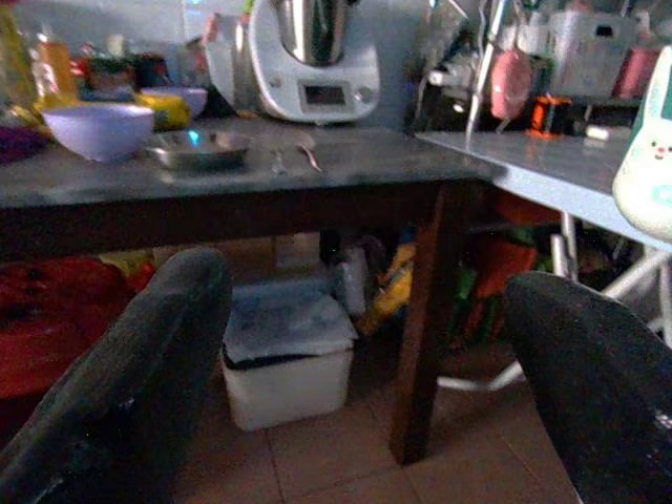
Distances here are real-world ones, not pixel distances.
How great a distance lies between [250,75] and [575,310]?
3.383 feet

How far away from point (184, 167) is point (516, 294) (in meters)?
0.540

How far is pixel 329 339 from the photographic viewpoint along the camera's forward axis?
3.338 feet

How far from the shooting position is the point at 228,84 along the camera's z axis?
1055 mm

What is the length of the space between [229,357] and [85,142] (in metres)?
0.557

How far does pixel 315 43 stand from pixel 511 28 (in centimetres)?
53.6

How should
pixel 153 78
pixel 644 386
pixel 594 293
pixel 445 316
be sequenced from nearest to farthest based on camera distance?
pixel 644 386, pixel 594 293, pixel 445 316, pixel 153 78

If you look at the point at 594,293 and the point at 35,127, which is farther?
the point at 35,127

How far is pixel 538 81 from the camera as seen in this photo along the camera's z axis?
1065 mm

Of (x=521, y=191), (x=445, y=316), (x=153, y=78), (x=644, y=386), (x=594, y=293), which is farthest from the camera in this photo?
(x=153, y=78)

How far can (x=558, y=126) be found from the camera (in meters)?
0.979

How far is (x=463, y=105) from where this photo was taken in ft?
3.365

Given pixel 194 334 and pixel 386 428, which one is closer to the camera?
pixel 194 334

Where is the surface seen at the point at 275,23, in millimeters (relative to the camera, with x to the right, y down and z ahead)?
(-145, -521, 967)

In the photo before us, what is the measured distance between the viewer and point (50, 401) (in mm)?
59

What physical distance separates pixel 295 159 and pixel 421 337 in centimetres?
40.9

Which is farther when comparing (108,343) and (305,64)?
(305,64)

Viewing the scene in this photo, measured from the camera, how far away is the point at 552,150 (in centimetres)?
84.8

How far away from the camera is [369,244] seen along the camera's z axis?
1.135 metres

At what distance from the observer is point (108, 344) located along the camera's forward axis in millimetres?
65

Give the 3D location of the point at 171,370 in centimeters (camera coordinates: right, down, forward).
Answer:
(-2.7, 1.9, 6.8)

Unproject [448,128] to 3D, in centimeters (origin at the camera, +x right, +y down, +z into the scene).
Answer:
(28.0, -31.7, 109.0)

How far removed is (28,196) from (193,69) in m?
0.682
